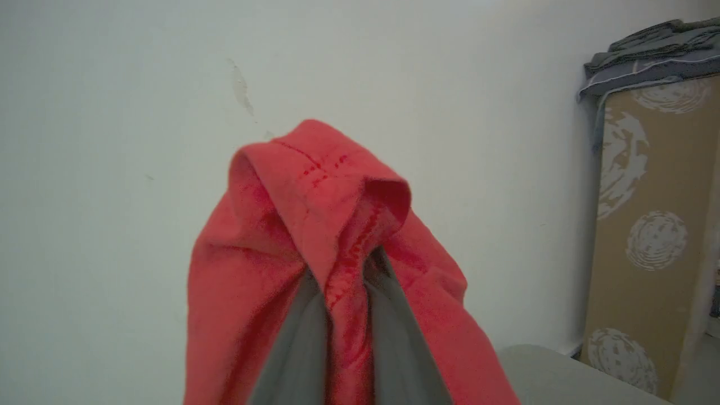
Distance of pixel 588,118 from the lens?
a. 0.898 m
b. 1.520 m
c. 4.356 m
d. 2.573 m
a

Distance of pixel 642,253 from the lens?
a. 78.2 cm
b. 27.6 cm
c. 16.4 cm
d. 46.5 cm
a

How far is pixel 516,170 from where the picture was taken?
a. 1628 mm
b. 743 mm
b

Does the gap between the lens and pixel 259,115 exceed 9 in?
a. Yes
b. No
a

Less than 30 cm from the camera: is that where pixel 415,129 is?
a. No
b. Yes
a

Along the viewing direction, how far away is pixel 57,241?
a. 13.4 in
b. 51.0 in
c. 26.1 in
a

